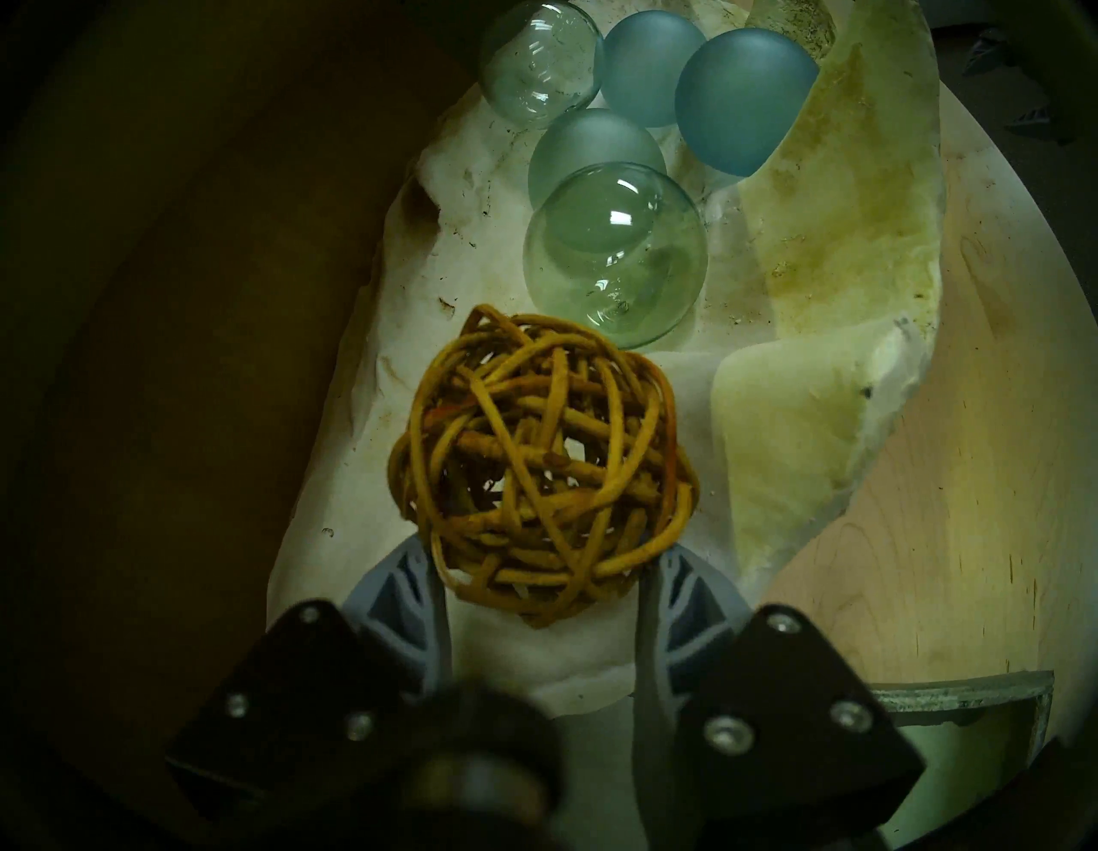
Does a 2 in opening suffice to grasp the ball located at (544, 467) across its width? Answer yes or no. No.
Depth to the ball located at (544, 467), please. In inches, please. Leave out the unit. 3.5
